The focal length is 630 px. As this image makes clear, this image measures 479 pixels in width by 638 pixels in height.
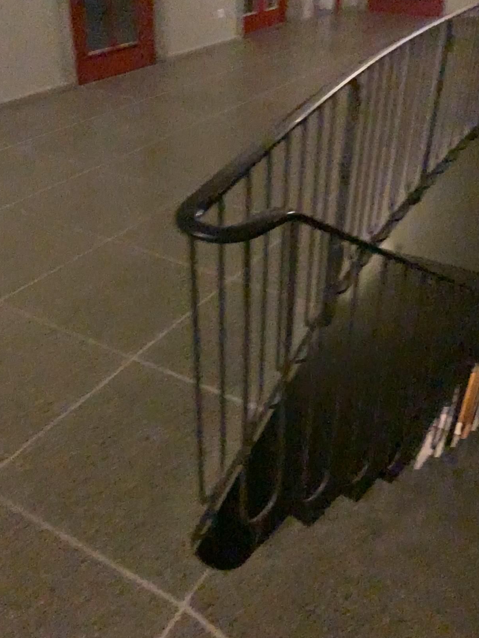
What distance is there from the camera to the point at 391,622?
4.77 ft

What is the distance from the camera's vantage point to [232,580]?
152 centimetres

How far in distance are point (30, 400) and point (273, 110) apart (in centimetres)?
344

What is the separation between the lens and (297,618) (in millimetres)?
1434

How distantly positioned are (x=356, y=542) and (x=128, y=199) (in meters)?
2.32

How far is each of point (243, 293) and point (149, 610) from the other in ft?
3.51

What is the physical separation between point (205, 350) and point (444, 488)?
1.07m

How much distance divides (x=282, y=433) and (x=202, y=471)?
257 millimetres

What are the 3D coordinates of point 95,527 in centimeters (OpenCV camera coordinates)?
(-37, 54, 164)

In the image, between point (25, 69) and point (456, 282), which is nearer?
point (456, 282)

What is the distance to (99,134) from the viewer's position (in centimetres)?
433

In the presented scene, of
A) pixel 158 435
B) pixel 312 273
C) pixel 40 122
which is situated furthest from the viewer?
pixel 40 122

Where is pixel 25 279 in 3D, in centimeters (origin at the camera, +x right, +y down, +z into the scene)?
(-91, -17, 268)

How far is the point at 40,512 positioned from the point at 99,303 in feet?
3.40

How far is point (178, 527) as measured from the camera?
1.65m

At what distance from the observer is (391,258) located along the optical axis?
5.53 feet

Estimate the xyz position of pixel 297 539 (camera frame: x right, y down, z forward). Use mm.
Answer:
(148, 567, 1631)

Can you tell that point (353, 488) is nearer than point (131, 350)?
Yes

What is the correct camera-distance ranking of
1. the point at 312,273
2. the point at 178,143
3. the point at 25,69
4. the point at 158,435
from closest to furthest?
the point at 158,435 → the point at 312,273 → the point at 178,143 → the point at 25,69

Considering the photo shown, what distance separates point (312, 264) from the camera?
2.23 m

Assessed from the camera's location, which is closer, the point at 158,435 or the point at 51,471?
the point at 51,471

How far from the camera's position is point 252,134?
432 cm

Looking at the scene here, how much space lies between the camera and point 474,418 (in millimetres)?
3219
